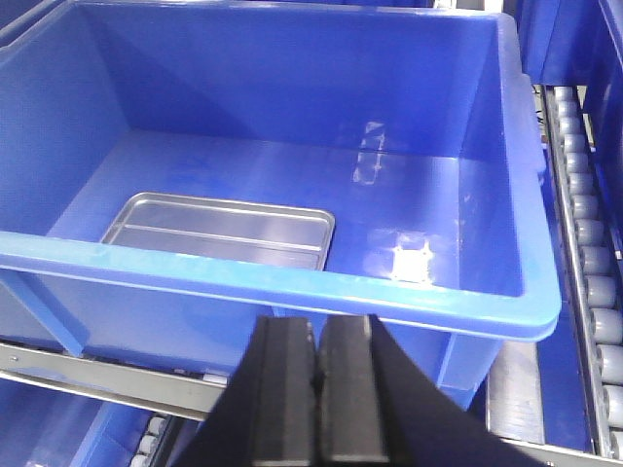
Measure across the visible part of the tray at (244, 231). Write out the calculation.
Real span: about 23.9 cm
Opposite edges: (117, 218), (330, 241)
Span in pixels = sqrt((330 - 117)^2 + (241 - 218)^2) = 214 px
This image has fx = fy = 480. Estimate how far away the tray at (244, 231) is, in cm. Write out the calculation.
Distance from the camera = focal length * real span / span in pixels = 480 * 23.9 / 214 = 53.6 cm
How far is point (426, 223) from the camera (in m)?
0.499
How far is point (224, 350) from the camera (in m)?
0.347
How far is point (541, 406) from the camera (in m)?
0.344
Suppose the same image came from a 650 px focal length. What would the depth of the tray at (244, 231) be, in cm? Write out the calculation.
Distance from the camera = focal length * real span / span in pixels = 650 * 23.9 / 214 = 72.6 cm
